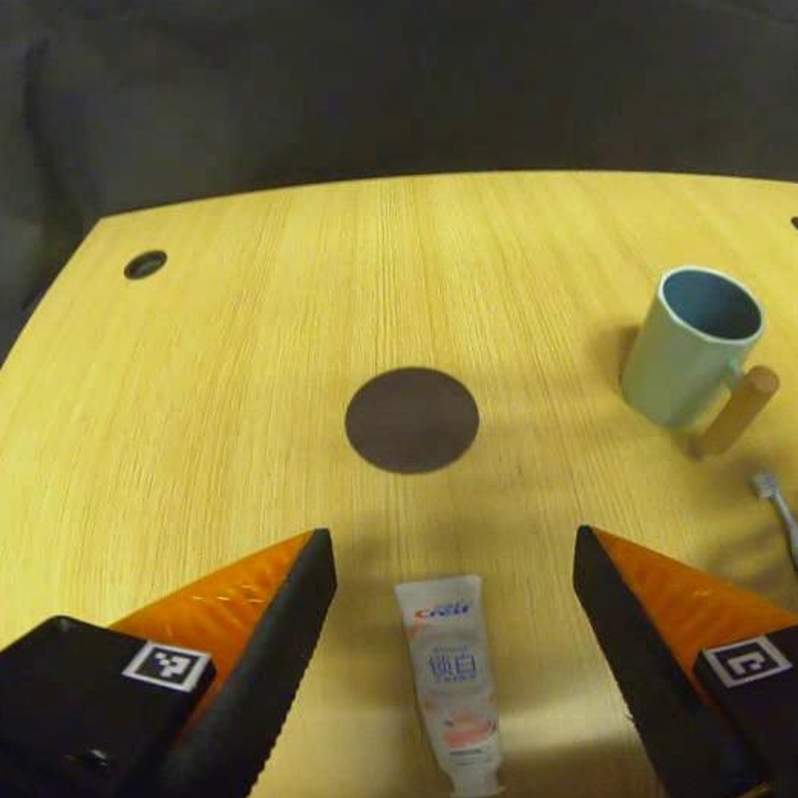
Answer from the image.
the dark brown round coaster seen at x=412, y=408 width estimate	92 mm.
